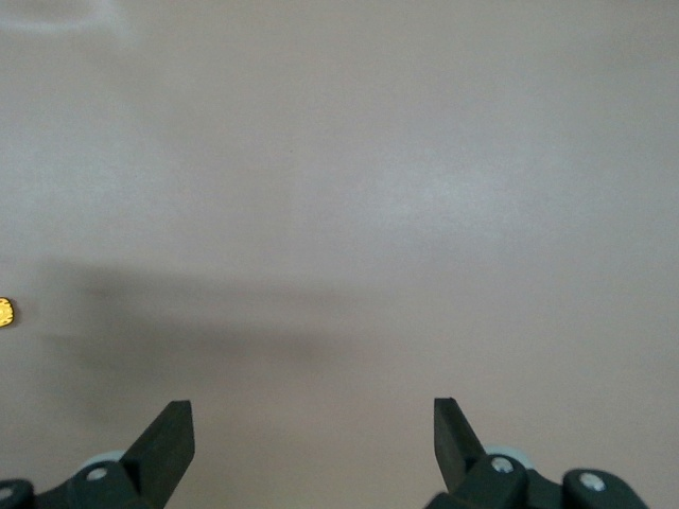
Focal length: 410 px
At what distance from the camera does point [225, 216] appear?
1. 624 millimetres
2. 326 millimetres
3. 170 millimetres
1
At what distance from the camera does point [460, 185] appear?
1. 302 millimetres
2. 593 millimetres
2
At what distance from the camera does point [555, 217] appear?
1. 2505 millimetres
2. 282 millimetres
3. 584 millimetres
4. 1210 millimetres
3
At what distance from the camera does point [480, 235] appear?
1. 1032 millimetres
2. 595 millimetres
2
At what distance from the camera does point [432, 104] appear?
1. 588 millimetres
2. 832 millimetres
1
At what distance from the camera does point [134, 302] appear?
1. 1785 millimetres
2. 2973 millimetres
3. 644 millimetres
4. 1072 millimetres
3
